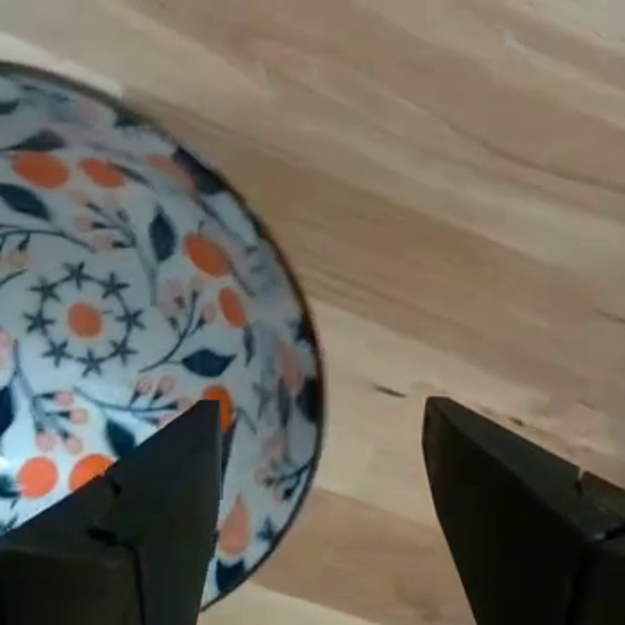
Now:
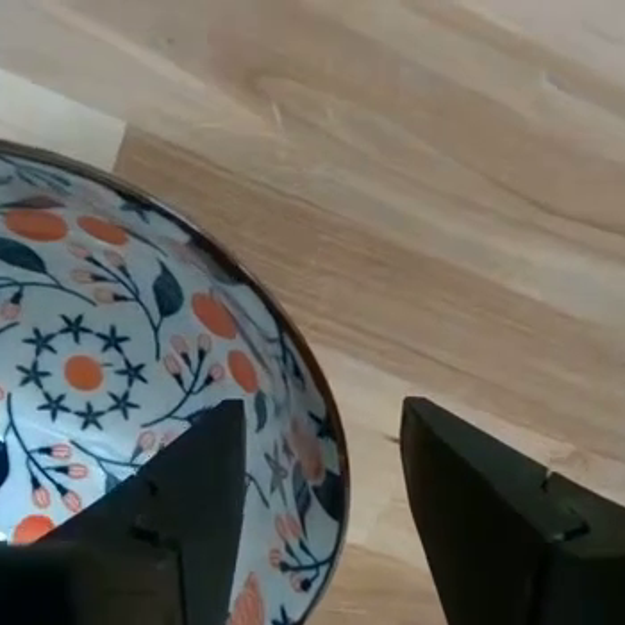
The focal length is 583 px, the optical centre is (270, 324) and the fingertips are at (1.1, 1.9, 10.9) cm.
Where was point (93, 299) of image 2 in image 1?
[94, 246]
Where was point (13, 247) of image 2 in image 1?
[20, 194]
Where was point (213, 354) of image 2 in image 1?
[205, 295]
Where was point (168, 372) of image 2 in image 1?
[164, 317]
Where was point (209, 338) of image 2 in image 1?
[202, 279]
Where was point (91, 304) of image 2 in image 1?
[92, 252]
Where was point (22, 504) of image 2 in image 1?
[26, 446]
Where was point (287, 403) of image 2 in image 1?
[271, 337]
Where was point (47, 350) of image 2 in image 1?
[51, 298]
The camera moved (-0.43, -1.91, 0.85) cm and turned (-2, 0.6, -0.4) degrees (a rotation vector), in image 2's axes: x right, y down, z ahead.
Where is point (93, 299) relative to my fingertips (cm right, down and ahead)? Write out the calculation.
Same point in image 1: (94, 246)
Lens distortion: small
With the camera's turn undone = (94, 246) rotated by (2, -0.6, 0.4) degrees = (87, 224)
Disparity in y = 224 - 299 = -75 px
Pixels from centre = 224 - 324 = -100 px
Depth = (focal length * move down - pixels from centre * move ahead) / disparity = (583 * (-1.91) - (-100) * 0.85) / (-75) = (-1113.53 - (-85)) / (-75) = -1028.53 / (-75) = 13.7 cm
Right of the camera = (x - centre x) * depth / focal length = (93 - 270) * 13.7 / 583 = -4.2 cm
Down from the camera = (y - centre y) * depth / focal length = (299 - 324) * 13.7 / 583 = -0.6 cm
Offset = (right, down, depth) - fingertips = (-4.2, -0.6, 13.7) - (1.1, 1.9, 10.9) = (-5.3, -2.5, 2.8) cm
Would the fingertips close on that exact spot? no
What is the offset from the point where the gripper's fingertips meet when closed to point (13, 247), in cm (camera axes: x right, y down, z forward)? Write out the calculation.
Same point in image 1: (20, 194)
Lens distortion: small
With the camera's turn undone = (20, 194) rotated by (2, -0.6, 0.4) degrees = (12, 170)
Disparity in y = 170 - 247 = -77 px
Pixels from centre = 170 - 324 = -154 px
Depth = (focal length * move down - pixels from centre * move ahead) / disparity = (583 * (-1.91) - (-154) * 0.85) / (-77) = (-1113.53 - (-130.9)) / (-77) = -982.63 / (-77) = 12.8 cm
Right of the camera = (x - centre x) * depth / focal length = (13 - 270) * 12.8 / 583 = -5.6 cm
Down from the camera = (y - centre y) * depth / focal length = (247 - 324) * 12.8 / 583 = -1.7 cm
Offset = (right, down, depth) - fingertips = (-5.6, -1.7, 12.8) - (1.1, 1.9, 10.9) = (-6.7, -3.6, 1.9) cm
Would the fingertips close on that exact spot? no
